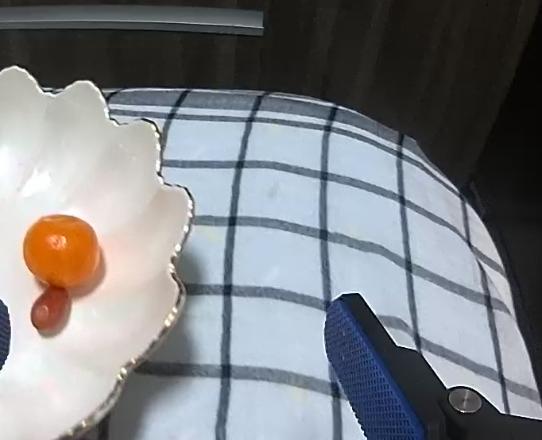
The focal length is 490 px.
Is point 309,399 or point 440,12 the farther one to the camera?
point 440,12

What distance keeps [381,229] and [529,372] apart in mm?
142

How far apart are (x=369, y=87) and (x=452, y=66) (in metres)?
0.141

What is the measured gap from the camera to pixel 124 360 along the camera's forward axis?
0.206 m

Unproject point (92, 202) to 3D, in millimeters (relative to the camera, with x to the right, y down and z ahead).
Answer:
(-115, -10, 302)

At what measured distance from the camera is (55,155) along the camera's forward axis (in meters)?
0.313

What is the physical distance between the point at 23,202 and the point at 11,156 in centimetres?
3.8

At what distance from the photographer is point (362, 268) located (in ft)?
1.022

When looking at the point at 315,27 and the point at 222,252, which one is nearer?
the point at 222,252

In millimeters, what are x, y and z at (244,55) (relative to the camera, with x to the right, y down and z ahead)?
(-34, -239, 689)

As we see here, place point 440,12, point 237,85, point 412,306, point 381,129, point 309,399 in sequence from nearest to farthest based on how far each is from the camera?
point 309,399 < point 412,306 < point 381,129 < point 440,12 < point 237,85

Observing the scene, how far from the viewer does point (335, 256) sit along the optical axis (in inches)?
12.45

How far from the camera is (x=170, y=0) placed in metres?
0.616

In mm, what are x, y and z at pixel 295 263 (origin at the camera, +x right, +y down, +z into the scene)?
(16, 27, 311)

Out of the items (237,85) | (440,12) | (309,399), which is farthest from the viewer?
(237,85)

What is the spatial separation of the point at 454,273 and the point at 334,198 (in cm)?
10.0

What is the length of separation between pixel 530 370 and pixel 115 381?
242 mm

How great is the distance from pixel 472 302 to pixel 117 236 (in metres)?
0.228

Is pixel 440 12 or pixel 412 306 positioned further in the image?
pixel 440 12

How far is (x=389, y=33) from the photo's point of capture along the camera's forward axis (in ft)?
2.194

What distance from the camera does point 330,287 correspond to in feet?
0.987

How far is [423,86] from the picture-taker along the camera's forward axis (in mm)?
739

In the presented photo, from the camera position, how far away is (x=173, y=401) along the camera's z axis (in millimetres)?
244
